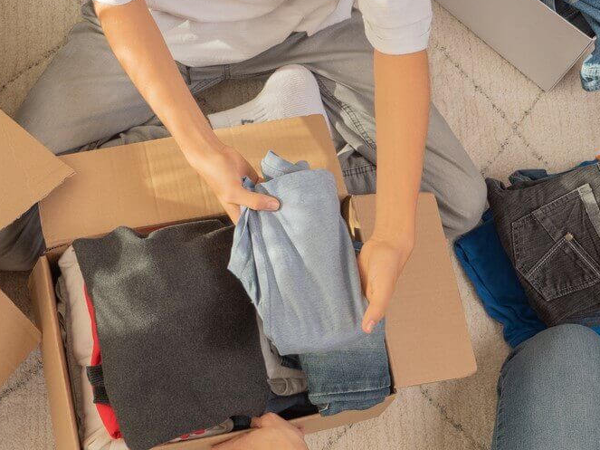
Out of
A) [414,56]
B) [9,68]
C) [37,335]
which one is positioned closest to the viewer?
[414,56]

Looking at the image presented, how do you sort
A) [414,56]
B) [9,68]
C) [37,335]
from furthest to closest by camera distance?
[9,68], [37,335], [414,56]

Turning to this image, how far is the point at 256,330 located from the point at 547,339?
0.45 m

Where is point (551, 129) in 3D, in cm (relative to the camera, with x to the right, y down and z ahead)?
(44, -17, 137)

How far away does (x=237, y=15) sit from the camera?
1.01 m

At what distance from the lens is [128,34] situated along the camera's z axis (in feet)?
2.86

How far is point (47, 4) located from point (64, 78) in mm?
280

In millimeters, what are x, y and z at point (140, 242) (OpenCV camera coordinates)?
(-183, 20, 904)

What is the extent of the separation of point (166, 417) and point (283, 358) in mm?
148

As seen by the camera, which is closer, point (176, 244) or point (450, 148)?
point (176, 244)

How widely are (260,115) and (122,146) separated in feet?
0.76

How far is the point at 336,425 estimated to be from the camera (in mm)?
1110

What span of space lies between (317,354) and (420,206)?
0.27 meters

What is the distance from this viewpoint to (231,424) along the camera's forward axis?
3.12 ft

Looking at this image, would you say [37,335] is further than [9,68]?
No

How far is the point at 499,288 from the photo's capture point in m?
1.26

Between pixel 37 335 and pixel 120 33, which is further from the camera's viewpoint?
pixel 37 335

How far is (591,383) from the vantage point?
1.05 m

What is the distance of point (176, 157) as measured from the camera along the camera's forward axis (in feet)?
3.21

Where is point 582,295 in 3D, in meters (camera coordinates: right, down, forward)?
(0.42, 0.11, 1.18)

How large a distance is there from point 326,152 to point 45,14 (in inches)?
23.5

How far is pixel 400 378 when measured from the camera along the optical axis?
959 millimetres

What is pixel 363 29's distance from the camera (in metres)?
1.16
